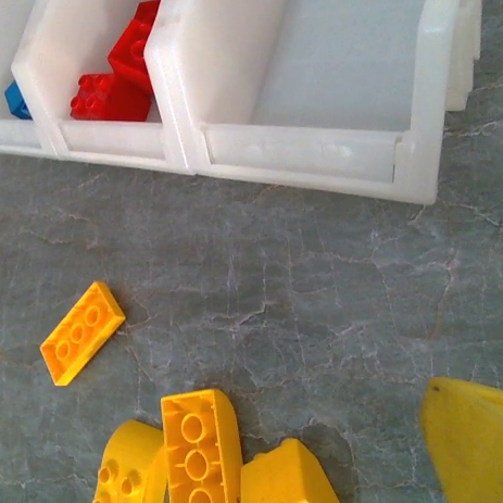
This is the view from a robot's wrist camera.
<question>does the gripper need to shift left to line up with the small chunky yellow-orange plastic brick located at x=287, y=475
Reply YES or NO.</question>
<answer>NO</answer>
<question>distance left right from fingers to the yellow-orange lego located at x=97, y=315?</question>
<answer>left by 7.1 cm</answer>
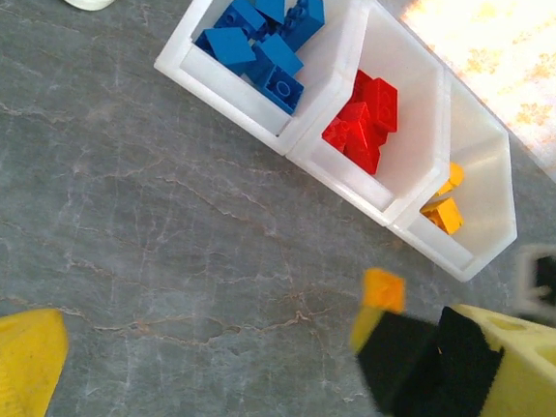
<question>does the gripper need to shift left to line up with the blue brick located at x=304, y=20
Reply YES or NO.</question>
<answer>NO</answer>
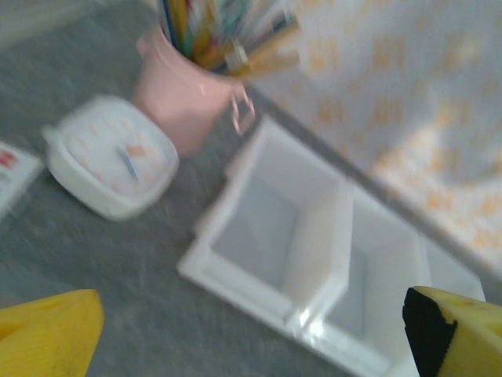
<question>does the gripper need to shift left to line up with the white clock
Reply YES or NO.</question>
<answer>YES</answer>
